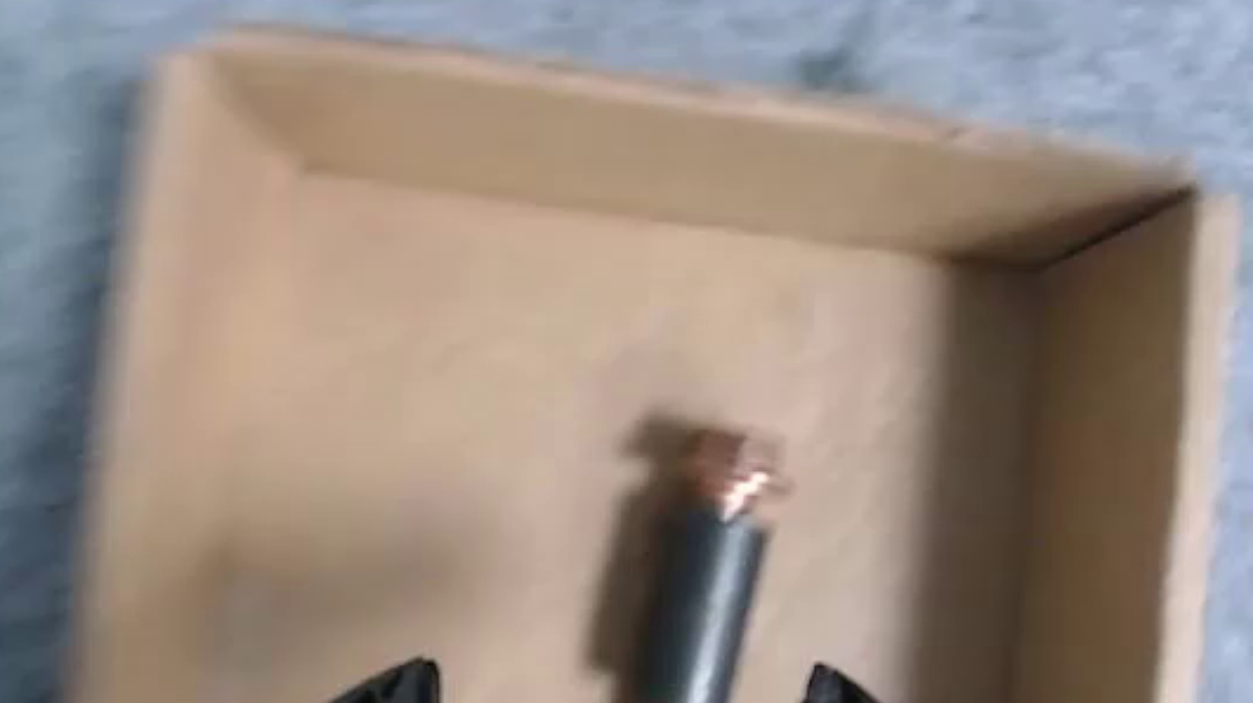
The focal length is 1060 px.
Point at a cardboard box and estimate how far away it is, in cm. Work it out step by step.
Pixel: (687, 128)
Endpoints: (99, 489), (1199, 629)
Size in the image = √((1199 − 99)² + (629 − 489)²) = 1109 px
Actual size ≈ 16.0 cm
Distance = focal length × actual size ÷ size in the image = 1060 × 16.0 ÷ 1109 = 15.3 cm
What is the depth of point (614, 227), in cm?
19.3
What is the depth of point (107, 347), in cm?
19.5
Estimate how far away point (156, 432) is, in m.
0.164
